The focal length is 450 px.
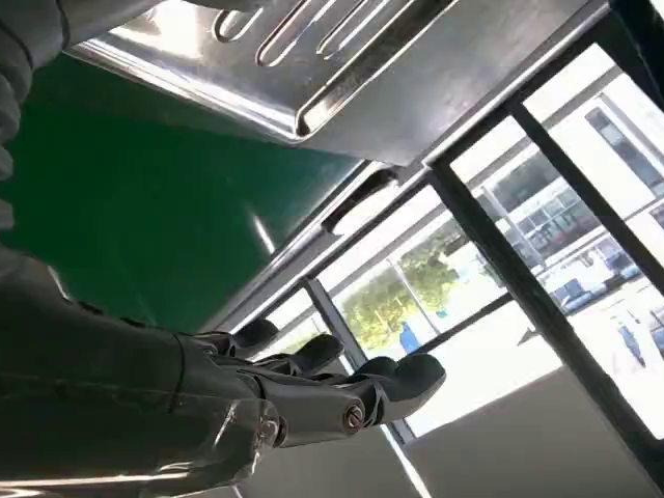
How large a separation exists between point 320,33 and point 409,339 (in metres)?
3.84

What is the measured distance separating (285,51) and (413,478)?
13.743 feet

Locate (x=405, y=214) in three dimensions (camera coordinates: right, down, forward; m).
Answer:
(0.640, -0.306, 3.978)

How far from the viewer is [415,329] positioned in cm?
393.3

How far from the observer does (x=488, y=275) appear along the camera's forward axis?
3.57 m

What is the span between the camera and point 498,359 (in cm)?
351.7

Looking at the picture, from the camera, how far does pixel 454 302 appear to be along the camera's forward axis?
12.251ft

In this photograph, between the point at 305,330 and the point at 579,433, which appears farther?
the point at 305,330

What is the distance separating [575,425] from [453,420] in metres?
0.89

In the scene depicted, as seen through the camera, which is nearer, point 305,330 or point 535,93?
point 535,93

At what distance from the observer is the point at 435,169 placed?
3.76 meters

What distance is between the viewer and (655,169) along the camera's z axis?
2962 millimetres

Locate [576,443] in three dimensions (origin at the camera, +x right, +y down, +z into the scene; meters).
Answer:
(1.698, 1.356, 3.133)

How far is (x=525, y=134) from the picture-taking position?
3405 mm

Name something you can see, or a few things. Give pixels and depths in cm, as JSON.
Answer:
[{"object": "scale tray", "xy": [348, 62], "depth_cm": 35.2}]

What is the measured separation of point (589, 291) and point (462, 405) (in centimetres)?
132.9

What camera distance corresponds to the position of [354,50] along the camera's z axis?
34.4 cm
